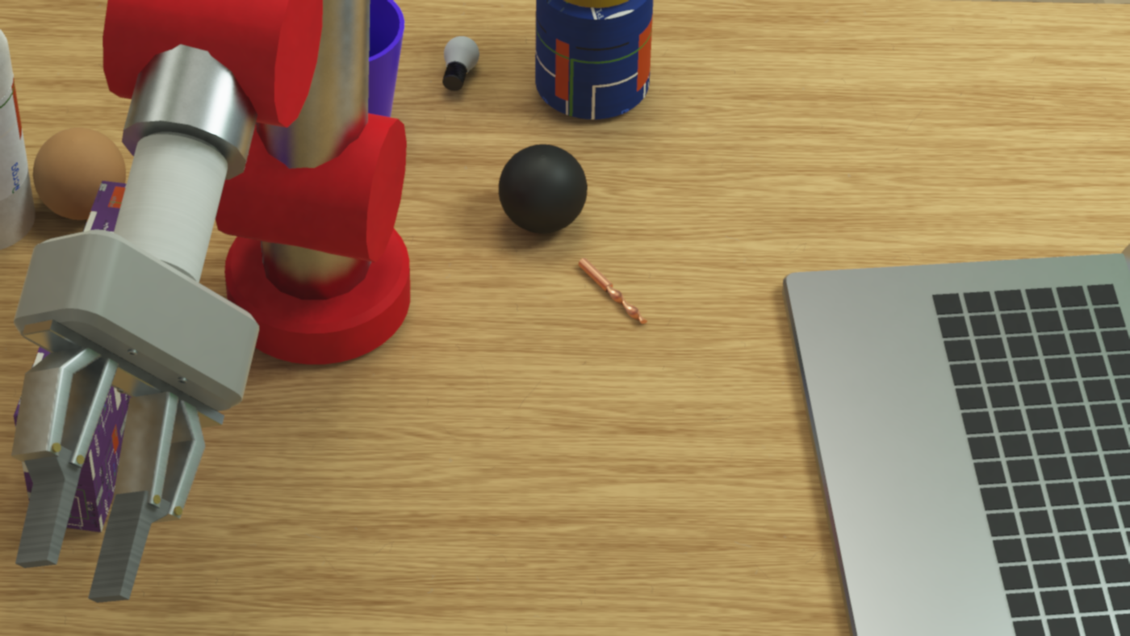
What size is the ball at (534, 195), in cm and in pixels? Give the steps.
Real size ≈ 5.4 cm
Endpoints: (511, 220), (573, 157)
Size in the image = √((573 - 511)² + (220 - 157)²) = 88 px
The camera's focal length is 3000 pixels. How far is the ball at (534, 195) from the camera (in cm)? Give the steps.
Depth = focal length · real size / size in the image = 3000 · 5.4 / 88 = 184.1 cm
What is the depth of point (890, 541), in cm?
167.6
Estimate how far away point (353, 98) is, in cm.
167.9
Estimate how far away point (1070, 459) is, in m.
1.72
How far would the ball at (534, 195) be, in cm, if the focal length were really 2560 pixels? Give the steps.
Depth = focal length · real size / size in the image = 2560 · 5.4 / 88 = 157.1 cm
